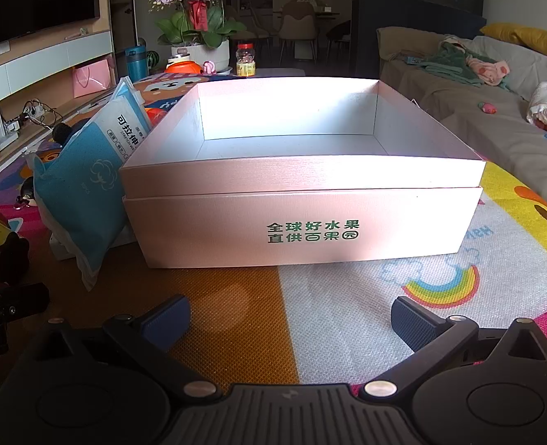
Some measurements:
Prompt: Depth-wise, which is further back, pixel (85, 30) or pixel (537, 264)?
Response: pixel (85, 30)

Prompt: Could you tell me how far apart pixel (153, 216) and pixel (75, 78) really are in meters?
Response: approximately 2.580 metres

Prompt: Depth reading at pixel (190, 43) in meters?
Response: approximately 1.083 metres

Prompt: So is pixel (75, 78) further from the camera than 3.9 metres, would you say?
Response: no

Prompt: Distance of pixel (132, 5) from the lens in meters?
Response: approximately 2.106 metres

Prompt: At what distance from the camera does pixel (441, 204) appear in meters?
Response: approximately 0.151 metres

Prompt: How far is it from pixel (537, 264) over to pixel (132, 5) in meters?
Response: approximately 3.209 metres

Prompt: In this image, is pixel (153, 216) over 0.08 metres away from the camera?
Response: yes

